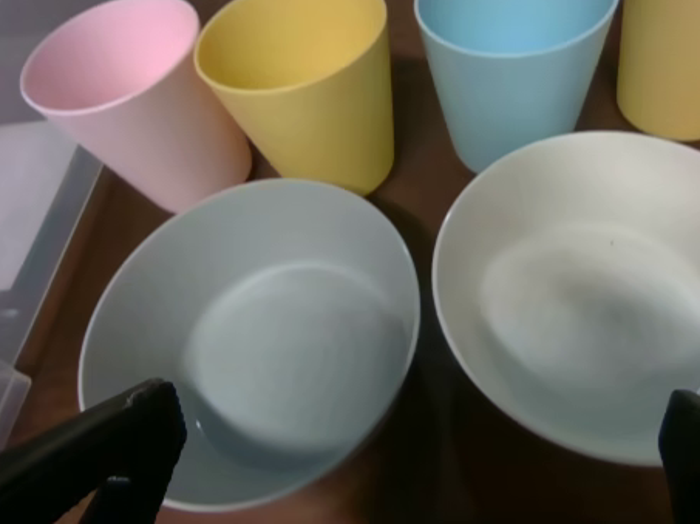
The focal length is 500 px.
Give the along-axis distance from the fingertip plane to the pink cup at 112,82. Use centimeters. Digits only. 18.1
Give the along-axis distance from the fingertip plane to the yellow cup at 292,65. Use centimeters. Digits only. 18.6
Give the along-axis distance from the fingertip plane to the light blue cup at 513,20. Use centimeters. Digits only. 18.9
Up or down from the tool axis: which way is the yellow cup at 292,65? up
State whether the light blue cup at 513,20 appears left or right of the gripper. right
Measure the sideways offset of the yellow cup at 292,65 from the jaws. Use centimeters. left by 6.1
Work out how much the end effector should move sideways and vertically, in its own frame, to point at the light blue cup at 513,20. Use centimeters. right by 4.6, up by 6.9
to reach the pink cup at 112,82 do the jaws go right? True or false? false
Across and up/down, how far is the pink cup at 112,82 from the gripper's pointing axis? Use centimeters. left by 14.9, up by 4.2
